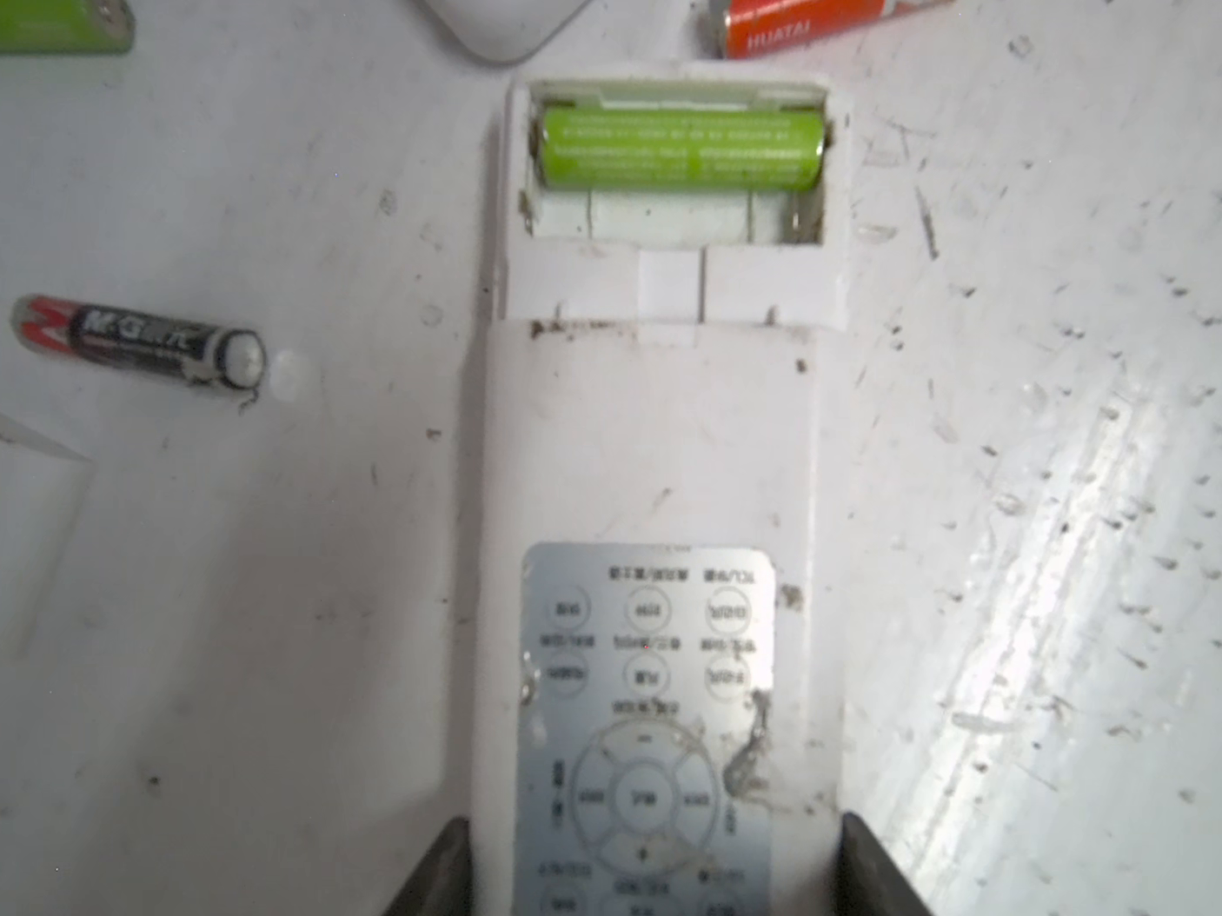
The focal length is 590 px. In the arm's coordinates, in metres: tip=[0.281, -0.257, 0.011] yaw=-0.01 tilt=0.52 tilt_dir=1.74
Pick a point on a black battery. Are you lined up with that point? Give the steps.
Black battery: pixel (136, 341)
Going straight down, the gripper lands at: (647, 847)
Gap right in the image ≈ -0.089 m
Gap up in the image ≈ 0.079 m
Image right, in the arm's axes = (cos(yaw), sin(yaw)) = (cos(-0.01), sin(-0.01)) = (1.000, -0.010)
Image up, in the arm's axes = (-sin(yaw), cos(yaw)) = (0.010, 1.000)
Move = gap right × image right + gap up × image up = -0.089 × (1.000, -0.010) + 0.079 × (0.010, 1.000) = (-0.088, 0.080) m
Goal = tip + move = (0.281, -0.257) + (-0.088, 0.080) = (0.193, -0.177) m
Distance to move = √((-0.088)² + 0.080²) = 0.119 m
Lined up (within 0.02 m)? 0.119 ≥ 0.02, so no
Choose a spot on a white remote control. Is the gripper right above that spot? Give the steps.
White remote control: pixel (652, 433)
Going straight down, the gripper lands at: (647, 847)
Gap right in the image ≈ 0.002 m
Gap up in the image ≈ 0.060 m
Image right, in the arm's axes = (cos(yaw), sin(yaw)) = (cos(-0.01), sin(-0.01)) = (1.000, -0.010)
Image up, in the arm's axes = (-sin(yaw), cos(yaw)) = (0.010, 1.000)
Move = gap right × image right + gap up × image up = 0.002 × (1.000, -0.010) + 0.060 × (0.010, 1.000) = (0.003, 0.060) m
Goal = tip + move = (0.281, -0.257) + (0.003, 0.060) = (0.284, -0.197) m
Distance to move = √(0.003² + 0.060²) = 0.060 m
Lined up (within 0.02 m)? 0.060 ≥ 0.02, so no
